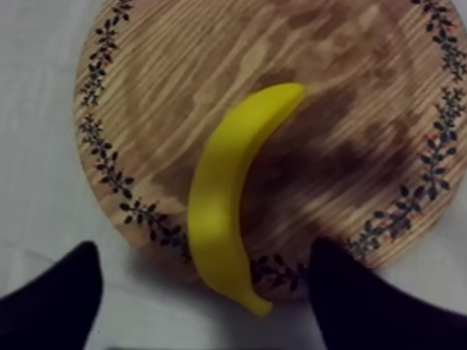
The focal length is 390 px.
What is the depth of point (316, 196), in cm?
24.3
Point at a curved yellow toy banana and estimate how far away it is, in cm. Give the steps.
Pixel: (223, 191)
Edge pixels: (223, 294), (254, 93)
Size in pixels = √((254 - 223)² + (294 - 93)²) = 203 px
Real size ≈ 12.5 cm
Depth = focal length · real size / size in pixels = 390 · 12.5 / 203 = 24.0 cm
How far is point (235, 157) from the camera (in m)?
0.227
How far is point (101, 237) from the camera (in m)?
0.287
